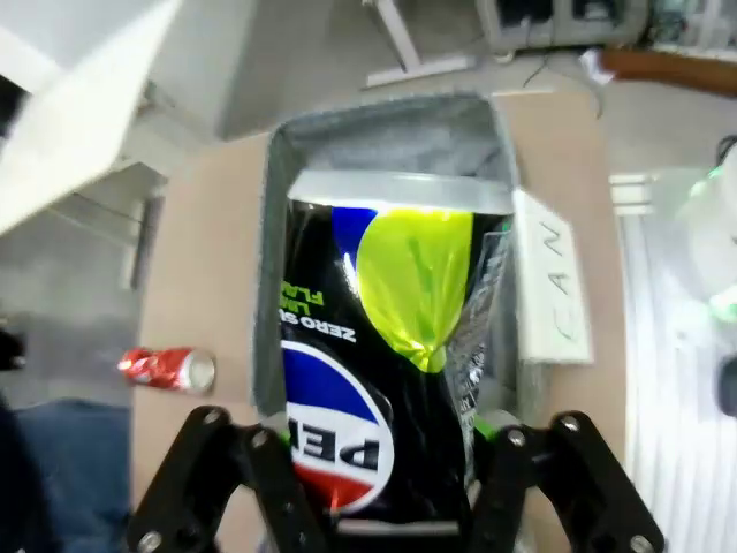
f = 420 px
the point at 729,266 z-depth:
12.3 inches
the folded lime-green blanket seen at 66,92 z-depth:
not visible
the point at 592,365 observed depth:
13.0 inches
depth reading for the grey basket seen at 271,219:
14.7 inches
